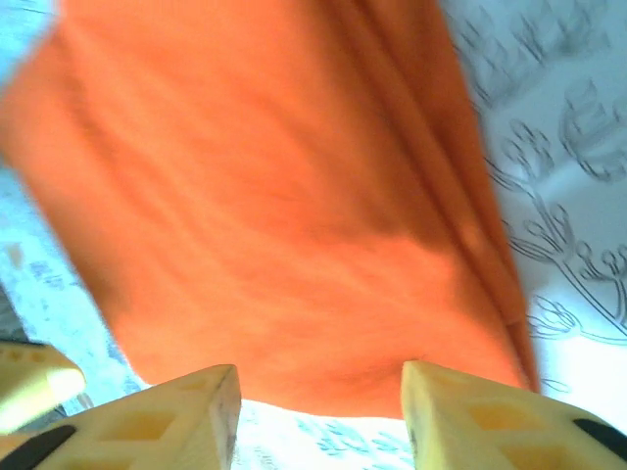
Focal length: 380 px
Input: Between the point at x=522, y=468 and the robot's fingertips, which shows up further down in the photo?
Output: The point at x=522, y=468 is further down in the photo.
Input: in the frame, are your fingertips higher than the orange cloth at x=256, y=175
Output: No.
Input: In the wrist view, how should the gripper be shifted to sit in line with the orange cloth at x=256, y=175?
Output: That's 2.2 cm left and 3.4 cm up.
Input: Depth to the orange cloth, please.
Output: Roughly 13.4 cm.
